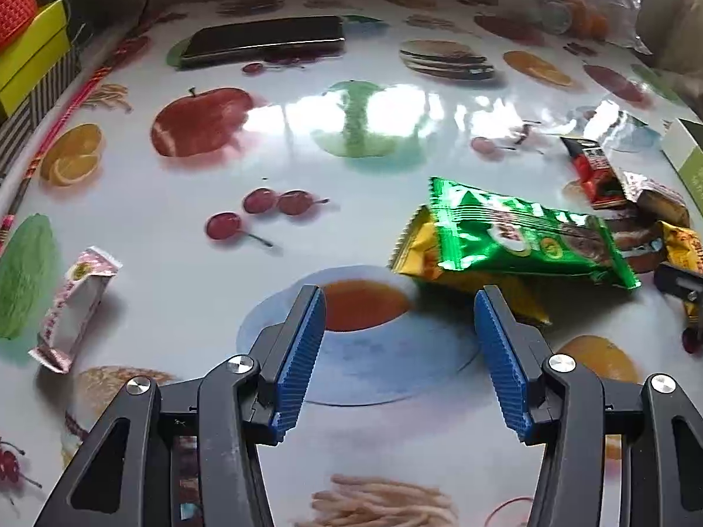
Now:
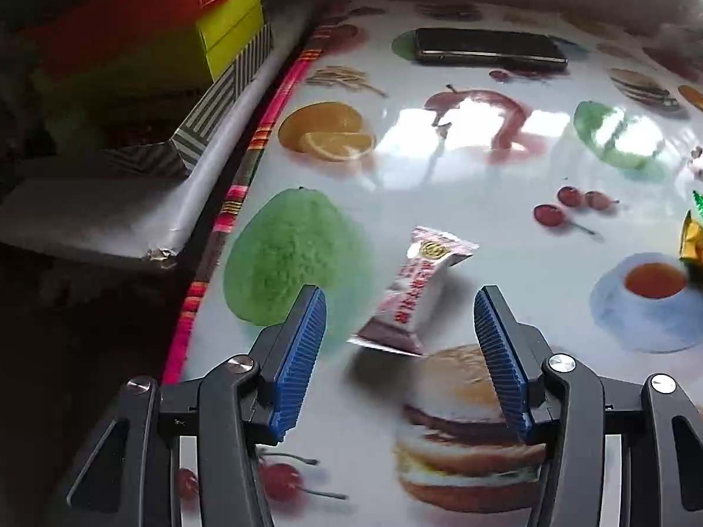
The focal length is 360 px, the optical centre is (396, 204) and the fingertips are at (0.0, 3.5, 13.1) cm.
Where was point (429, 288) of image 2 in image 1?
[71, 308]
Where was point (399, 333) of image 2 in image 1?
[48, 348]
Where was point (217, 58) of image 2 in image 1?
[11, 95]
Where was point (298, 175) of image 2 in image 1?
[39, 202]
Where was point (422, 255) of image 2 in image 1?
[72, 276]
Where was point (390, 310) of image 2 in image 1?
[44, 327]
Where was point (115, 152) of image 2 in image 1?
out of view
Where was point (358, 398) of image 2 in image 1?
[42, 403]
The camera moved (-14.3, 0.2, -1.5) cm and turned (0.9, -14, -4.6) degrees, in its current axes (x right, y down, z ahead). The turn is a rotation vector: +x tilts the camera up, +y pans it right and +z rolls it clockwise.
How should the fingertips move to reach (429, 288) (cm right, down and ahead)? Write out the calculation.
Match in image 1: (71, 308)
Lens distortion: too large to triangulate
Estimated depth ≈ 16.0 cm
Right of the camera ≈ 1.5 cm
Down from the camera ≈ 3.9 cm
Offset = (right, down, depth) − fingertips = (1.5, 3.9, 16.0) − (0.0, 3.5, 13.1) = (1.5, 0.4, 2.9) cm
Between the fingers? no
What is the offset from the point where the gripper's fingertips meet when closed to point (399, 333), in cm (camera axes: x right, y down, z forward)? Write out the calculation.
Match in image 1: (48, 348)
Lens distortion: too large to triangulate
Estimated depth ≈ 14.8 cm
Right of the camera ≈ 0.1 cm
Down from the camera ≈ 5.6 cm
Offset = (right, down, depth) − fingertips = (0.1, 5.6, 14.8) − (0.0, 3.5, 13.1) = (0.1, 2.1, 1.7) cm
Between the fingers? no
